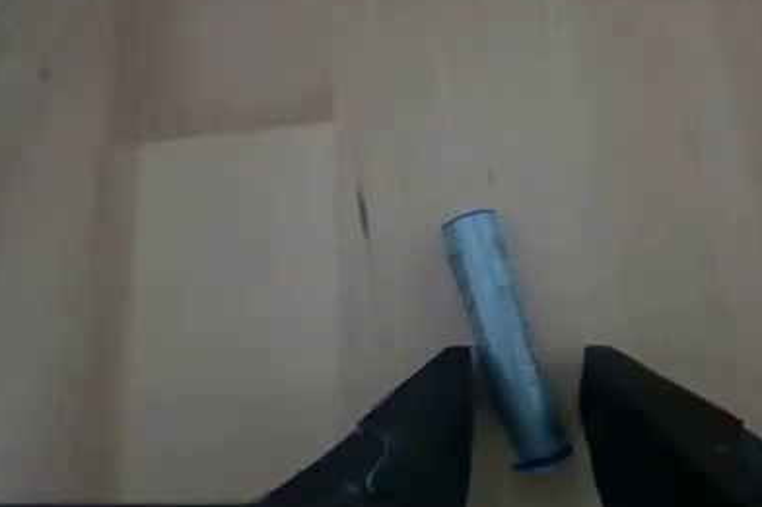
Along the camera's viewing axis, the tabletop at pixel <127, 204> is 12 cm out.
Taking its longest dimension, the pale battery at pixel <502, 335> measures about 4 cm.
The depth of the pale battery at pixel <502, 335> is 10 cm.
